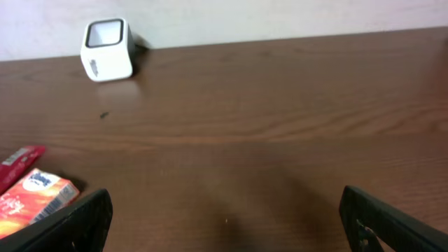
Say someone nudges the white barcode scanner at pixel (x=108, y=49) straight toward the middle of the picture. Would it slide right or left?
Answer: right
Sorting items by how far they are from the camera, closest first, does the white barcode scanner at pixel (x=108, y=49) come after the small orange packet at pixel (x=43, y=192)?
Answer: yes
Which side of the image centre has room free of the small orange packet at pixel (x=43, y=192), left or right?
Answer: right
Is the horizontal gap from the small orange packet at pixel (x=43, y=192) to the left edge bigger than half the image width?
Answer: no
Would the white barcode scanner at pixel (x=108, y=49) need a longer hook than the small orange packet at pixel (x=43, y=192) to pull it in to the camera?
Answer: yes
Which half of the picture would contain the white barcode scanner at pixel (x=108, y=49), right or left, after a flip that keeps the top and bottom edges where they are?
Answer: right
